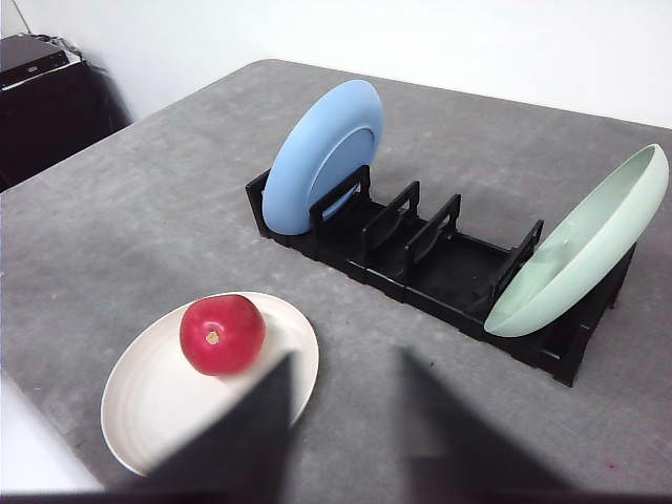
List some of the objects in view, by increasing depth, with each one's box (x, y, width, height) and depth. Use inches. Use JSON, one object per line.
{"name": "light green plate", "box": [485, 144, 184, 193], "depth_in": 12.4}
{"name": "red apple", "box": [180, 294, 86, 81], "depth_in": 16.4}
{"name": "white plate", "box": [101, 292, 217, 184], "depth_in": 17.8}
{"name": "blue plate", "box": [262, 80, 120, 155], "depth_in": 19.1}
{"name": "black dish rack", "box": [246, 165, 389, 221], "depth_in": 20.4}
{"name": "black box", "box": [0, 35, 69, 53], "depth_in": 61.6}

